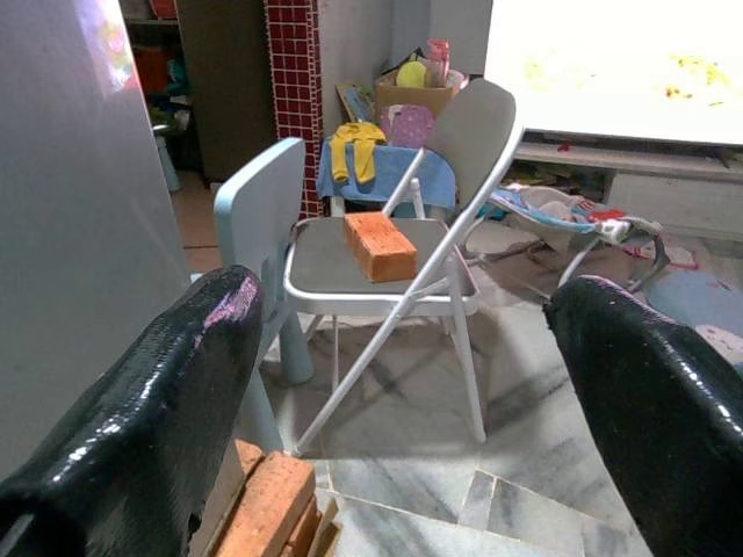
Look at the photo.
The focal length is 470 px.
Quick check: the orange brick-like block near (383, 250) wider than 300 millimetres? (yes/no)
No.
